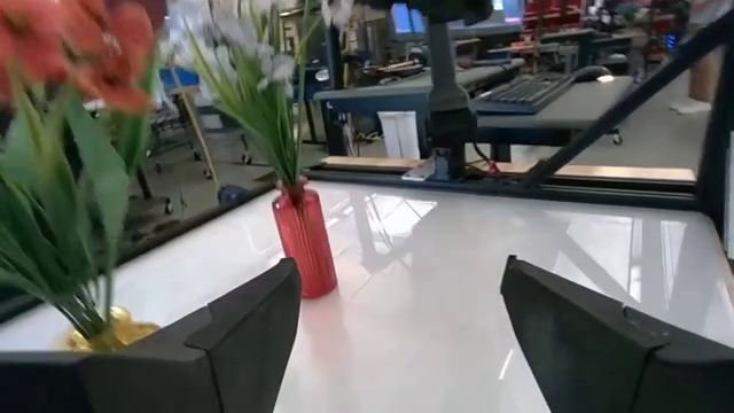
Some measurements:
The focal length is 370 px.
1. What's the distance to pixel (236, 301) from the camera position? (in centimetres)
7.7 centimetres
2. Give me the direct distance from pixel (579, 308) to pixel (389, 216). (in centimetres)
51.8 centimetres
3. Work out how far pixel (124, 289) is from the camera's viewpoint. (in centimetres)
49.8 centimetres
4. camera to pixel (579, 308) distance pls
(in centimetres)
7.4 centimetres
